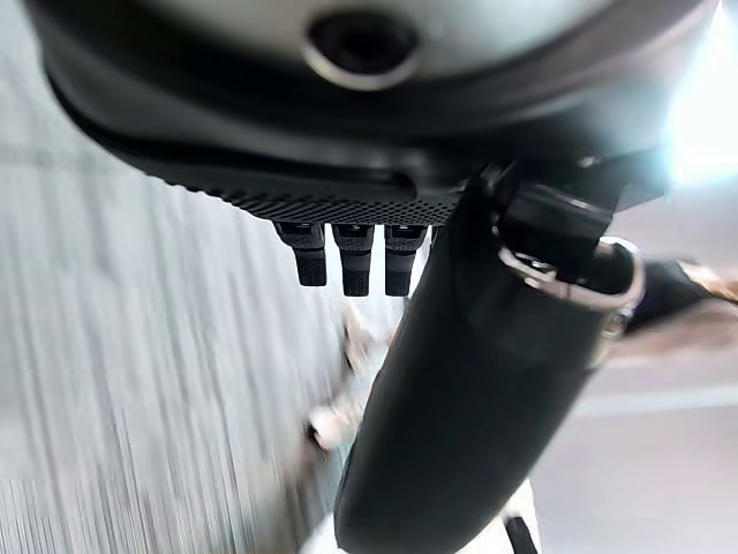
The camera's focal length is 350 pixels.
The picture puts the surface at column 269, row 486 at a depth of 951 millimeters.
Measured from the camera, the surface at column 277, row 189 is 74 millimeters away.
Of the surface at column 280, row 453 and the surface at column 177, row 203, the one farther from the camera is the surface at column 280, row 453.
